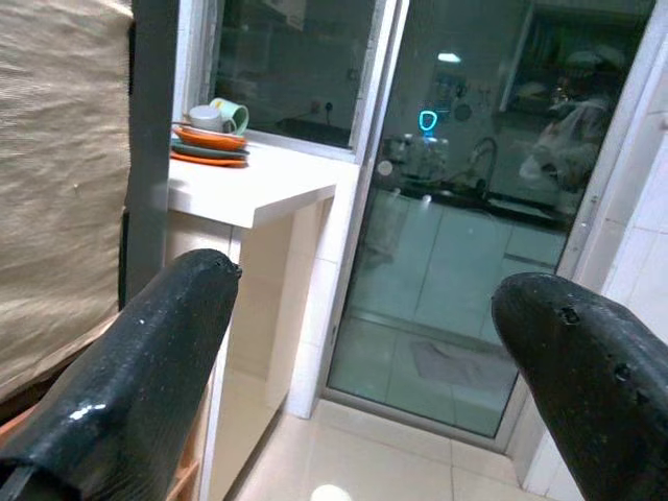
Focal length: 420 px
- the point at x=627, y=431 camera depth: 6cm
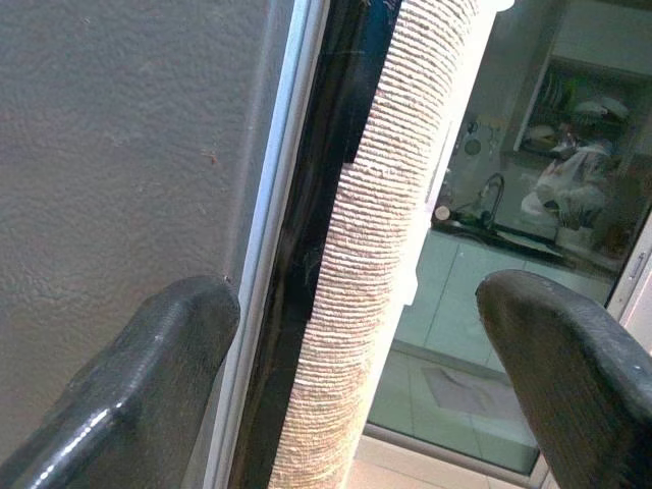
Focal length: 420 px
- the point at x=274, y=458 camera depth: 12cm
